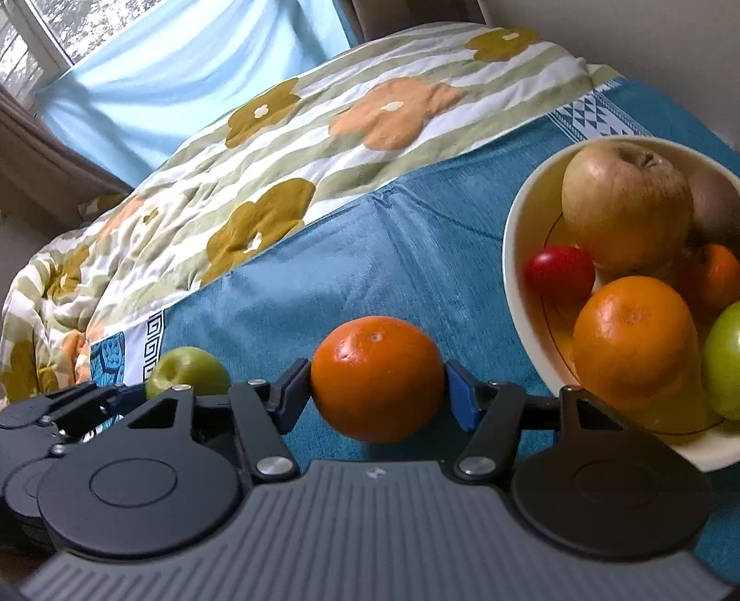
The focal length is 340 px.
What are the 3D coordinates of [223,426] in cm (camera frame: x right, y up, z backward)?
(-4.2, -3.9, -8.4)

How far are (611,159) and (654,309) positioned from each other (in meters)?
0.071

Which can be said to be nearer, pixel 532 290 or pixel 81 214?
pixel 532 290

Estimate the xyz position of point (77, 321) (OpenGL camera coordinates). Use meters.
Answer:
(-0.844, -0.103, -0.708)

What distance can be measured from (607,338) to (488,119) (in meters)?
0.575

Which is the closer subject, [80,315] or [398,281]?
[398,281]

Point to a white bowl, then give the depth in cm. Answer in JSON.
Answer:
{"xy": [517, 258], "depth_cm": 15.5}

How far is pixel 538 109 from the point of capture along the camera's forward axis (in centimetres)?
52.0

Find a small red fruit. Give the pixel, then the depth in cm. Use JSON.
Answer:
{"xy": [560, 273], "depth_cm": 14.4}

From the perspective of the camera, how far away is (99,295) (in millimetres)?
751

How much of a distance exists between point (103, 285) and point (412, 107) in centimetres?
93.8

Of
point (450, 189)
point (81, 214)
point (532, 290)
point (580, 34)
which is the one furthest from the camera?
point (81, 214)

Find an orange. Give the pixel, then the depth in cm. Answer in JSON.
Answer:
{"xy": [377, 378], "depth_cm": 11.5}

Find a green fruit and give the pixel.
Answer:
(726, 361)

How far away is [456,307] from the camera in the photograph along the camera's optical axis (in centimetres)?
18.9

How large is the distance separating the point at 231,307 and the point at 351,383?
0.172 meters

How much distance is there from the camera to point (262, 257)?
0.270 metres

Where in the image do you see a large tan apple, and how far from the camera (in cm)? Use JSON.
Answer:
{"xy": [624, 208], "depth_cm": 11.6}

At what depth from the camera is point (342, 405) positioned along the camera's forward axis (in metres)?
0.117

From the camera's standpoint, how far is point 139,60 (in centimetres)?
89.9

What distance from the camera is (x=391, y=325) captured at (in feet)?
0.429

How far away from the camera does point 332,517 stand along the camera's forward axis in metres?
0.045
